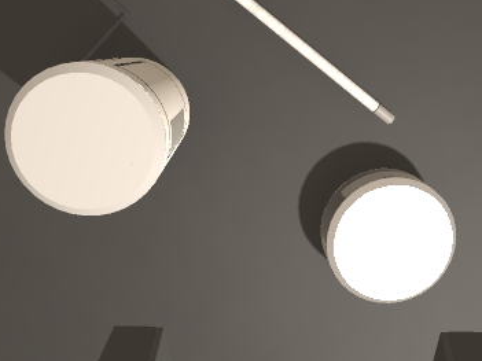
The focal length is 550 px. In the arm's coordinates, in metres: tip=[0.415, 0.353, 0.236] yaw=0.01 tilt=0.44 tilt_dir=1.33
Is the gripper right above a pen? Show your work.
Pen: pixel (306, 51)
Going straight down, the gripper lands at: (261, 154)
Error right in the picture: about 0.028 m
Error up in the picture: about 0.067 m
Picture right, in the arm's axes = (cos(yaw), sin(yaw)) = (cos(0.01), sin(0.01)) = (1.000, 0.010)
Picture up, in the arm's axes = (-sin(yaw), cos(yaw)) = (-0.010, 1.000)
Move = error right * picture right + error up * picture up = 0.028 * (1.000, 0.010) + 0.067 * (-0.010, 1.000) = (0.027, 0.067) m
New position = tip + move = (0.415, 0.353) + (0.027, 0.067) = (0.442, 0.420) m
Distance to move = sqrt(0.027^2 + 0.067^2) = 0.072 m
Lined up (within 0.02 m)? 0.072 >= 0.02, so no
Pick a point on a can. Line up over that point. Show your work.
Can: pixel (95, 132)
Going straight down, the gripper lands at: (261, 154)
Error right in the picture: about -0.074 m
Error up in the picture: about 0.034 m
Picture right, in the arm's axes = (cos(yaw), sin(yaw)) = (cos(0.01), sin(0.01)) = (1.000, 0.010)
Picture up, in the arm's axes = (-sin(yaw), cos(yaw)) = (-0.010, 1.000)
Move = error right * picture right + error up * picture up = -0.074 * (1.000, 0.010) + 0.034 * (-0.010, 1.000) = (-0.074, 0.033) m
New position = tip + move = (0.415, 0.353) + (-0.074, 0.033) = (0.341, 0.386) m
Distance to move = sqrt((-0.074)^2 + 0.033^2) = 0.081 m
Lined up before moving (within 0.02 m)? 0.081 >= 0.02, so no
